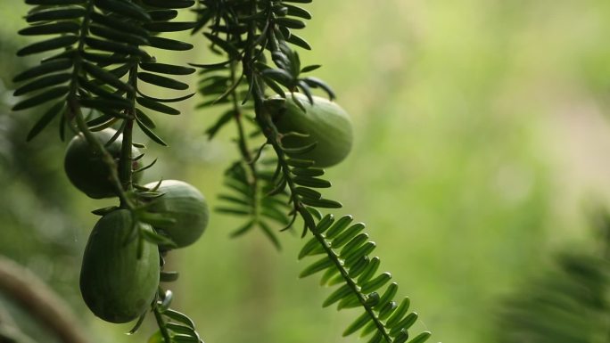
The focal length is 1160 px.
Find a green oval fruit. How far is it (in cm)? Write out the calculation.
Position in the image: (118, 270)
Opposite edges: (115, 210), (120, 322)
Apparent size = sqrt((120 - 115)**2 + (322 - 210)**2) = 112 px
Real size ~ 2.9 cm
Depth = focal length * real size / apparent size = 1160 * 2.9 / 112 = 30.0 cm
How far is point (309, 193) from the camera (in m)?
0.331
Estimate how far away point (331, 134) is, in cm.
35.9
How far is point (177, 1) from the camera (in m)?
0.318
